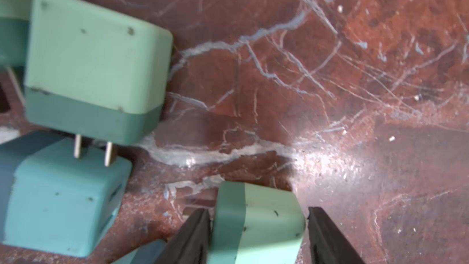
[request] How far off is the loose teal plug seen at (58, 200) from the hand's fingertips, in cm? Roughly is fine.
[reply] 8 centimeters.
